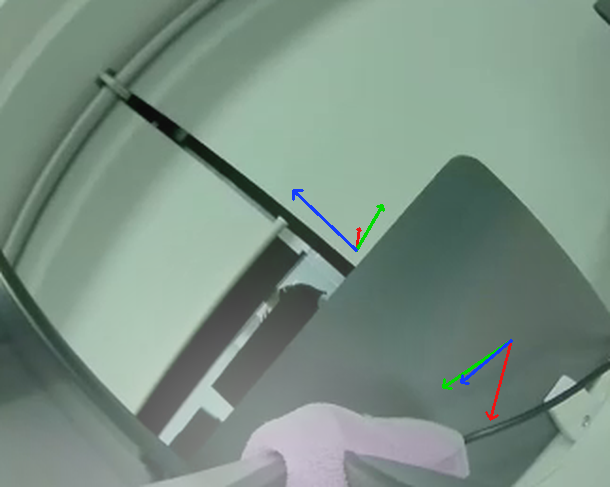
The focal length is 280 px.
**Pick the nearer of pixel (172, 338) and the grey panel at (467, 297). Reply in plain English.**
It's the grey panel at (467, 297).

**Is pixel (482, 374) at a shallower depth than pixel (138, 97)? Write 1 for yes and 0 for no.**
1

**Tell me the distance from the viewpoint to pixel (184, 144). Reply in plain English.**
It's about 61.6 cm away.

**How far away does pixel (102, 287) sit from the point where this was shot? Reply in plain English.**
57.6 cm.

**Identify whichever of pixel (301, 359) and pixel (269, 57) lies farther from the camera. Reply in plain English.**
My answer is pixel (269, 57).

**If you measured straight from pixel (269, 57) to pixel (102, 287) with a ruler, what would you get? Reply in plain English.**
roughly 63.4 cm

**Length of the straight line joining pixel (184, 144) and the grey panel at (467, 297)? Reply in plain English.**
Around 62.6 cm, point to point.

